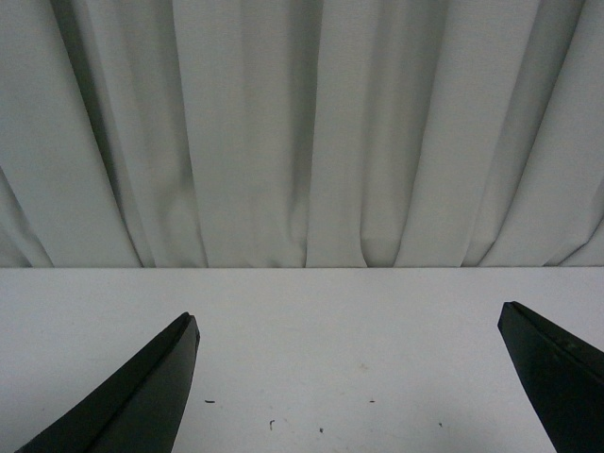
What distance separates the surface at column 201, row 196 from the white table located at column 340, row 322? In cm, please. 22.6
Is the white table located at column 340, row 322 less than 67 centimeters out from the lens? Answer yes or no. yes
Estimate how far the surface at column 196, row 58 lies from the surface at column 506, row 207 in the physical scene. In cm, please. 40.0
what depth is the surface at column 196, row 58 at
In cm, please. 35.8
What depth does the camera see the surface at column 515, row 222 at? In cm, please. 47.4
